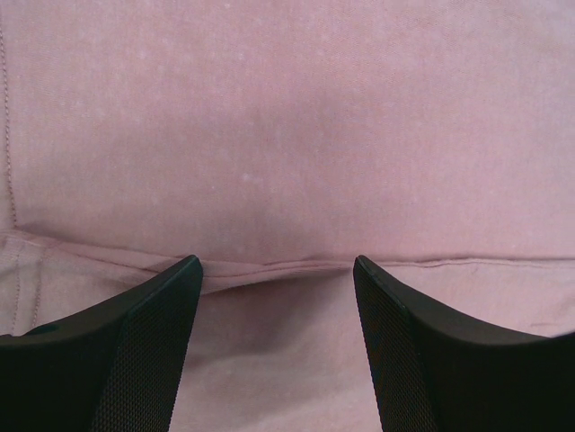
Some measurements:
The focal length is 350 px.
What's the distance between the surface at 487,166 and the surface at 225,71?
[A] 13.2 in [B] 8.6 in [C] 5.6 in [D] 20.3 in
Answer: [C]
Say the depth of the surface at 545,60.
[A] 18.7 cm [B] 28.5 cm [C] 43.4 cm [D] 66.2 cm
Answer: [A]
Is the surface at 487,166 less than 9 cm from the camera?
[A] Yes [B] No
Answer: [B]
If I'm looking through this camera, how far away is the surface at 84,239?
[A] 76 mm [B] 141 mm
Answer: [B]
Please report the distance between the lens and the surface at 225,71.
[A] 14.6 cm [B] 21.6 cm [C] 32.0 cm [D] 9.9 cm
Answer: [A]
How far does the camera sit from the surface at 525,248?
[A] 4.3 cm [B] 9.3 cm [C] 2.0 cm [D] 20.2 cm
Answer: [D]
